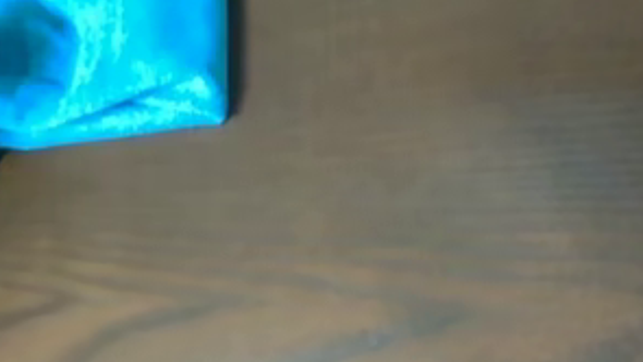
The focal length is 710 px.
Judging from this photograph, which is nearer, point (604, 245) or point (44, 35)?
point (604, 245)

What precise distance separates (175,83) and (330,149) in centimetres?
8.0

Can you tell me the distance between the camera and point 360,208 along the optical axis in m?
0.32

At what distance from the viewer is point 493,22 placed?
1.074 feet

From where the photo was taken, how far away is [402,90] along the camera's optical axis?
331 mm

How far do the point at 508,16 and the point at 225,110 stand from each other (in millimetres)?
137

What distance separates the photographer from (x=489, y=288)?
0.959ft

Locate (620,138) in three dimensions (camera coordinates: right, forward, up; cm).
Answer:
(11.6, 29.5, 1.7)

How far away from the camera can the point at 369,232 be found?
1.034ft

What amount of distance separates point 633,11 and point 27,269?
0.32 metres

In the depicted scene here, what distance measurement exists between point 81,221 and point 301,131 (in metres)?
0.13

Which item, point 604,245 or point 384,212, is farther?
point 384,212

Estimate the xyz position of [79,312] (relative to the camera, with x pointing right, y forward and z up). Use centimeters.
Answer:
(-12.4, 34.9, -6.8)

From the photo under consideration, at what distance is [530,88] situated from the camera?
12.32 inches

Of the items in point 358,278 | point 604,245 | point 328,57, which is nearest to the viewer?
point 604,245

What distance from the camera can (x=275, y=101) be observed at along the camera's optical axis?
351 mm

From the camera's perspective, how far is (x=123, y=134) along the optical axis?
365 mm

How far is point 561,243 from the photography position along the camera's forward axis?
0.951ft

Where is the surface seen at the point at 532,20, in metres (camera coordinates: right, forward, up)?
(0.090, 0.322, 0.069)

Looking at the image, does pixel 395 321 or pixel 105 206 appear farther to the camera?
pixel 105 206

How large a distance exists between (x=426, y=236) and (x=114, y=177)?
169mm

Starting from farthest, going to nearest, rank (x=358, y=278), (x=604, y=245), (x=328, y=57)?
(x=328, y=57), (x=358, y=278), (x=604, y=245)

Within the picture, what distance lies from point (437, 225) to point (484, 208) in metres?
0.02
